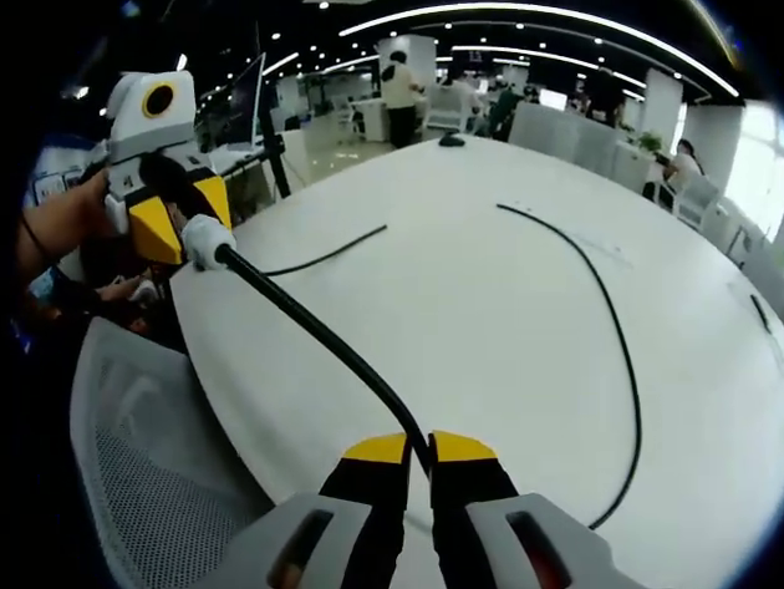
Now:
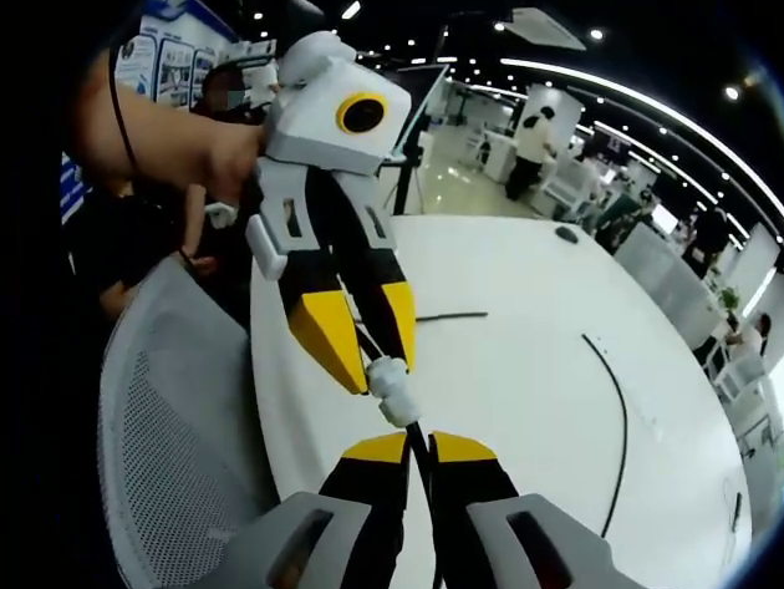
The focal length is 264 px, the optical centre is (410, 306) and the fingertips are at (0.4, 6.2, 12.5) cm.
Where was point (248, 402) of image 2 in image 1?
[208, 417]
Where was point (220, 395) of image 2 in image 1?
[185, 426]
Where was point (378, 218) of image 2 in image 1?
[192, 156]
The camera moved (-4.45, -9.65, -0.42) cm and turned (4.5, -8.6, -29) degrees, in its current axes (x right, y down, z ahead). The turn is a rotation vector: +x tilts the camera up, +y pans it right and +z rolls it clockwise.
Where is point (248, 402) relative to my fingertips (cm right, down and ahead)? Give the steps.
In image 1: (208, 417)
Lens distortion: too large to triangulate
Depth by eye: about 25.6 cm
Right of the camera: about -19.3 cm
Down from the camera: about 11.5 cm
From the fingertips = (right, down, depth) - fingertips = (-19.3, 11.5, 25.6) - (0.4, 6.2, 12.5) = (-19.7, 5.3, 13.1) cm
Would closing now pinch that exact spot? no
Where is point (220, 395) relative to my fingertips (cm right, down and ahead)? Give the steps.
In image 1: (185, 426)
Lens distortion: too large to triangulate
Depth by eye: about 22.2 cm
Right of the camera: about -20.7 cm
Down from the camera: about 9.7 cm
From the fingertips = (right, down, depth) - fingertips = (-20.7, 9.7, 22.2) - (0.4, 6.2, 12.5) = (-21.1, 3.5, 9.7) cm
Would closing now pinch that exact spot? no
